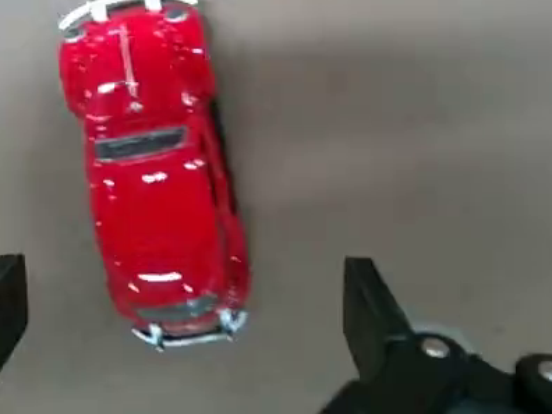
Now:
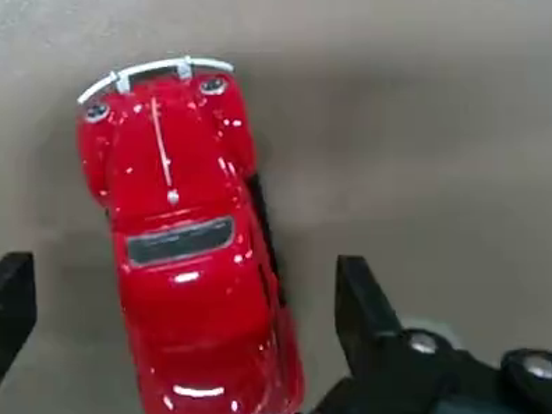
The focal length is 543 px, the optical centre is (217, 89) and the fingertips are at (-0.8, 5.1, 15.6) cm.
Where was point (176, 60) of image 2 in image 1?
out of view
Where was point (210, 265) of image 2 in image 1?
[165, 165]
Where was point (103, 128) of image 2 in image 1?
[80, 48]
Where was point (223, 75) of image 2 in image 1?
[187, 7]
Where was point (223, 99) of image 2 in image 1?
[185, 26]
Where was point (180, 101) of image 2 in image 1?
[147, 28]
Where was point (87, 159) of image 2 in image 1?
[65, 76]
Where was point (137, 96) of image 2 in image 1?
[110, 22]
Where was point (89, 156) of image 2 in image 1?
[67, 73]
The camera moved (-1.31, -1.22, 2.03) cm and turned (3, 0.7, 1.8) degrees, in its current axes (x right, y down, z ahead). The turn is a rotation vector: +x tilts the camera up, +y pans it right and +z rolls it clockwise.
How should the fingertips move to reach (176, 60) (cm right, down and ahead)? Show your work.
Match in image 1: out of view, so can't triangulate
Estimated depth ≈ 14.8 cm
Right of the camera = (x − centre x) × depth / focal length = (176 − 217) × 14.8 / 543 = -1.1 cm
Down from the camera = (y − centre y) × depth / focal length = (60 − 89) × 14.8 / 543 = -0.8 cm
Offset = (right, down, depth) − fingertips = (-1.1, -0.8, 14.8) − (-0.8, 5.1, 15.6) = (-0.3, -5.9, -0.8) cm
Would closing now pinch that exact spot? no
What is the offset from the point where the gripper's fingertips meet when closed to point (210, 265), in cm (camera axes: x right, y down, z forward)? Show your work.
Match in image 1: (165, 165)
Lens distortion: small
Without the rotation = (165, 165) rotated by (-3, -0.7, -1.8) degrees = (161, 196)
Shift in y = 196 − 265 = -69 px
Pixels from centre = 196 − 89 = 107 px
Depth = (focal length × move down − pixels from centre × move ahead) / shift = (543 × (-1.22) − 107 × 2.03) / (-69) = (-662.46 − 217.21) / (-69) = -879.67 / (-69) = 12.7 cm
Right of the camera = (x − centre x) × depth / focal length = (210 − 217) × 12.7 / 543 = -0.2 cm
Down from the camera = (y − centre y) × depth / focal length = (265 − 89) × 12.7 / 543 = 4.1 cm
Offset = (right, down, depth) − fingertips = (-0.2, 4.1, 12.7) − (-0.8, 5.1, 15.6) = (0.6, -1.0, -2.9) cm
Would closing now pinch that exact spot? maybe
